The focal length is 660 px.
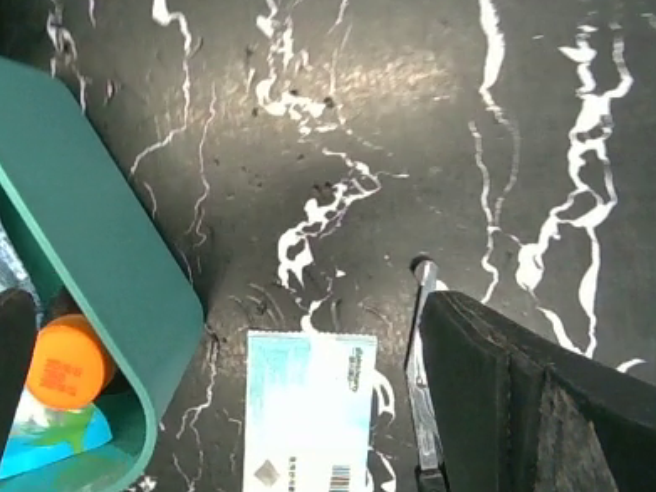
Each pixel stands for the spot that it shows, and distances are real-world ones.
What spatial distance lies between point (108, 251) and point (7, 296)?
0.301 feet

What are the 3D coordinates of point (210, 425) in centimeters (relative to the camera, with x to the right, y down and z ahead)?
(-5.7, 8.6, 31.6)

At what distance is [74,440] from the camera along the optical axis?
0.241 meters

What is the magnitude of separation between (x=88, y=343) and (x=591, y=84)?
234 mm

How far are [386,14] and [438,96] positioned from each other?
0.139ft

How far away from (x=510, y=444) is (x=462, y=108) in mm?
214

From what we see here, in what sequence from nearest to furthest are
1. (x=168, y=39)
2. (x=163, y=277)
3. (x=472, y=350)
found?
(x=472, y=350) → (x=163, y=277) → (x=168, y=39)

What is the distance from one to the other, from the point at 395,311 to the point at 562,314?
0.076m

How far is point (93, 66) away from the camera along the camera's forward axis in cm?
28.8

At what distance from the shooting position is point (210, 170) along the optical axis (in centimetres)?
29.7

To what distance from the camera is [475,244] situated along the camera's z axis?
1.002 ft

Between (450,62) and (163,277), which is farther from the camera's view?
(450,62)

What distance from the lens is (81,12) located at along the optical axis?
28.5cm

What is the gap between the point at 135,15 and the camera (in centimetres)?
28.6

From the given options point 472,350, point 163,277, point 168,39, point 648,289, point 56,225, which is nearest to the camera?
point 472,350

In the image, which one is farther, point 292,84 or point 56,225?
point 292,84

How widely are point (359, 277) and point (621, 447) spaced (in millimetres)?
232

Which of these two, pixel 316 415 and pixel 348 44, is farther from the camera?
pixel 316 415

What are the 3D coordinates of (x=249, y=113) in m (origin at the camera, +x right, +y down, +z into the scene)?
(-0.036, -0.060, 0.294)

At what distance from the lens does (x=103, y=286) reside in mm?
196

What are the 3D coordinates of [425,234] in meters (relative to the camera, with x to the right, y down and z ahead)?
(0.043, -0.005, 0.304)

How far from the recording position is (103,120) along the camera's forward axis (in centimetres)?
29.2

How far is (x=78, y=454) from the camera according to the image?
238mm
